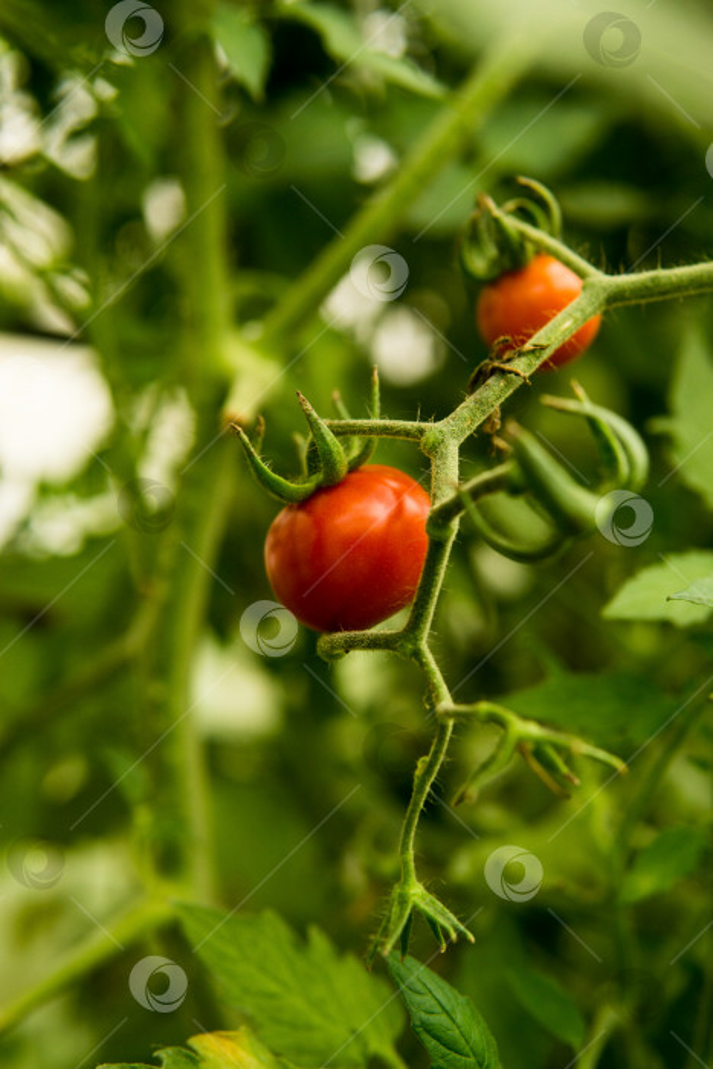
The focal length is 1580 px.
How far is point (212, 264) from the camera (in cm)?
39.6
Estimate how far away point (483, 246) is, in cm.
31.1
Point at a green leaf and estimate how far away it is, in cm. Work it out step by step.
Pixel: (295, 988)
Edge pixels: (179, 910), (393, 1051)
Apparent size = sqrt((393 - 179)**2 + (1051 - 910)**2) = 256 px
Actual size ~ 4.8 cm
Distance = focal length * actual size / apparent size = 1580 * 4.8 / 256 = 29.6 cm
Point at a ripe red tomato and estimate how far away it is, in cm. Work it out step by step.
Pixel: (350, 550)
Edge pixels: (289, 608), (419, 486)
Apparent size = sqrt((419 - 289)**2 + (608 - 486)**2) = 178 px
Actual size ~ 3.0 cm
Distance = focal length * actual size / apparent size = 1580 * 3.0 / 178 = 26.6 cm
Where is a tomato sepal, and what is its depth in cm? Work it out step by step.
Pixel: (405, 913)
Edge pixels: (383, 921), (458, 920)
Apparent size = sqrt((458 - 383)**2 + (921 - 920)**2) = 75 px
Actual size ~ 1.1 cm
Distance = focal length * actual size / apparent size = 1580 * 1.1 / 75 = 23.2 cm
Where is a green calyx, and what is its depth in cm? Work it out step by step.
Pixel: (313, 451)
Edge pixels: (257, 478), (379, 417)
Apparent size = sqrt((379 - 257)**2 + (478 - 417)**2) = 136 px
Actual size ~ 2.3 cm
Distance = focal length * actual size / apparent size = 1580 * 2.3 / 136 = 26.7 cm
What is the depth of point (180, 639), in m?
0.390
